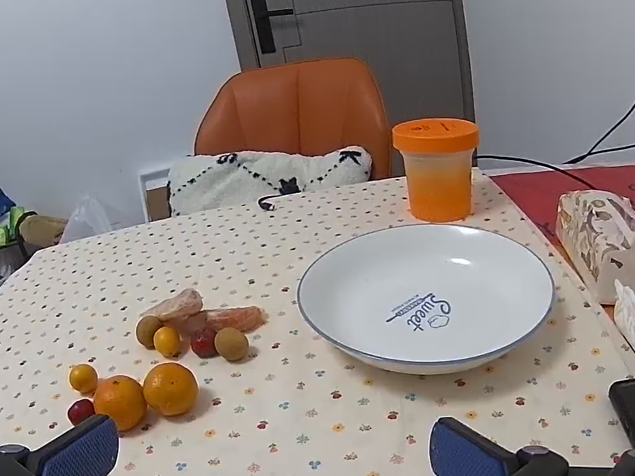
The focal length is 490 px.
> Which should a helper touch first if told to work through the objects from left to right in this photo, the tissue pack or the oranges?
(1) the oranges (2) the tissue pack
(1) the oranges
> Scanning upward from the bottom edge of the image, which of the tissue pack or the orange-lidded cup do you hit last?
(1) the orange-lidded cup (2) the tissue pack
(1) the orange-lidded cup
> If the orange-lidded cup drifted to the left in the image, would it gain clearance from the oranges?
(1) no (2) yes
(1) no
> Would the orange-lidded cup need a longer hook than the tissue pack to pull it in to the camera?
(1) no (2) yes
(2) yes
> After releasing the tissue pack, which way in the camera image should the wrist move to get to the orange-lidded cup, left or right?
(1) right (2) left
(2) left
> Calling sorted(objects, key=lambda o: o.y) on pixel coordinates with y pointing down, which is last, the tissue pack or the oranges?
(1) the oranges (2) the tissue pack
(1) the oranges
